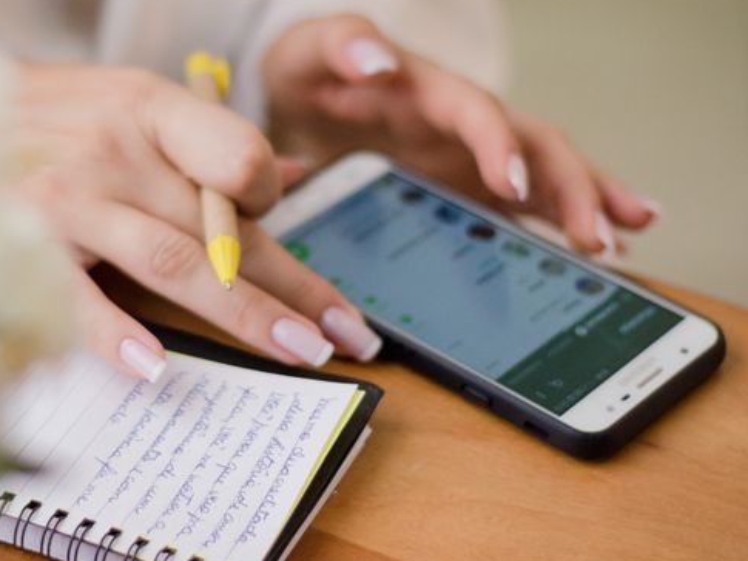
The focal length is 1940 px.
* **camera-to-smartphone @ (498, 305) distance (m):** 0.589
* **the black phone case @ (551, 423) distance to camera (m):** 0.542
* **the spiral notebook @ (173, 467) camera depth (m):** 0.525
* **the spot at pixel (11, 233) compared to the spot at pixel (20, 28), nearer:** spot at pixel (11, 233)
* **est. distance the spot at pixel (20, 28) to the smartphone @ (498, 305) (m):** 0.243
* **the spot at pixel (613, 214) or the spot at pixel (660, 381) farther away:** spot at pixel (613, 214)
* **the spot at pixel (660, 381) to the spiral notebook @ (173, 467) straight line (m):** 0.142
